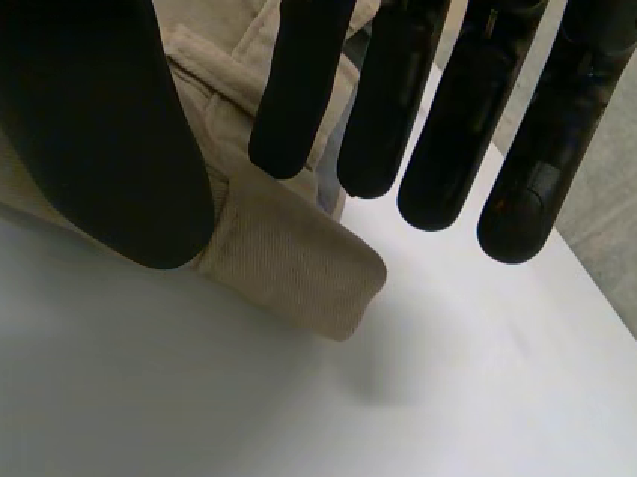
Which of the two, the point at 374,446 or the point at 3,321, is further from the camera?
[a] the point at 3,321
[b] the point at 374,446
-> b
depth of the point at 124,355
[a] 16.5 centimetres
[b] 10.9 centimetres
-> b
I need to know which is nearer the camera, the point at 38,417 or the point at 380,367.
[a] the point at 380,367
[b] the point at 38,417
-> b
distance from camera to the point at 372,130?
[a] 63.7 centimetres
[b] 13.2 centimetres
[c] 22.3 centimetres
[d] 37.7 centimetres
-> b
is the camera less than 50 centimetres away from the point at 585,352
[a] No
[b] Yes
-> b
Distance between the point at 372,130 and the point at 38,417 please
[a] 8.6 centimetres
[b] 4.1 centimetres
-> a
